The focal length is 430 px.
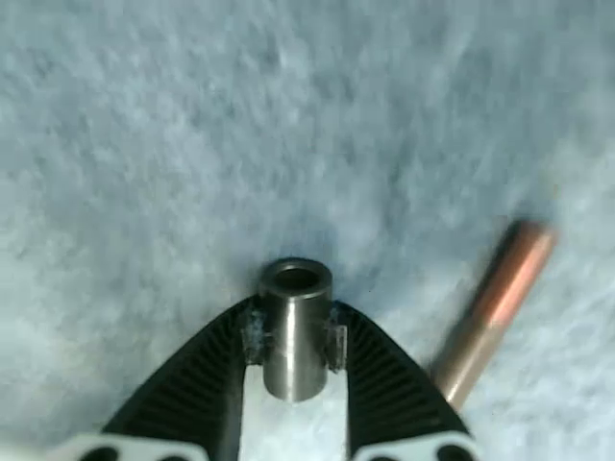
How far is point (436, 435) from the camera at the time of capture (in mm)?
79

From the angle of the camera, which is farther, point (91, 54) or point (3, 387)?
point (3, 387)

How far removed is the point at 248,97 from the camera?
0.364 ft

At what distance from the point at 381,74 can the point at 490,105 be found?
29 mm

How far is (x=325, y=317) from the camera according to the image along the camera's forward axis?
113 mm

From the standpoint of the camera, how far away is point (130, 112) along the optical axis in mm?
114

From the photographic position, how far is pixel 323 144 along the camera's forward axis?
0.378 ft

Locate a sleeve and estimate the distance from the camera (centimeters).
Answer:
(296, 336), 11.2 centimeters

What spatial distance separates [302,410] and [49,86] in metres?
0.127

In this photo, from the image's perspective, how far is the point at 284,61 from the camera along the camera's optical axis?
0.107 meters

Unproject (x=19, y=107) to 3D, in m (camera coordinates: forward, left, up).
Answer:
(0.115, 0.079, 0.033)

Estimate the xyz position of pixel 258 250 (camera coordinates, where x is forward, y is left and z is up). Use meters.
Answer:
(0.131, 0.018, -0.006)

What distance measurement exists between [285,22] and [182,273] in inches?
3.11

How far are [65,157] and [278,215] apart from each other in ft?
0.199

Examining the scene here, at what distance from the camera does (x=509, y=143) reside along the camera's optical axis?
0.369ft

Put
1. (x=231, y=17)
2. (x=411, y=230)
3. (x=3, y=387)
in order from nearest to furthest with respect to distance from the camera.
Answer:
(x=231, y=17) < (x=411, y=230) < (x=3, y=387)

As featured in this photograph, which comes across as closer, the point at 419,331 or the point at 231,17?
the point at 231,17

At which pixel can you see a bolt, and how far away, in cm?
(492, 309), 12.8 cm

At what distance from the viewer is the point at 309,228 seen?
0.415 feet
